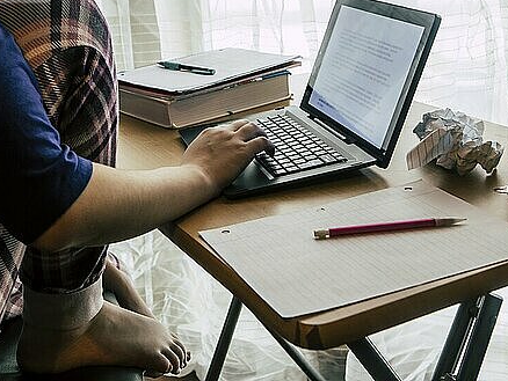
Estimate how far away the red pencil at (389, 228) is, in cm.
83.6
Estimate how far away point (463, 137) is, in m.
0.97
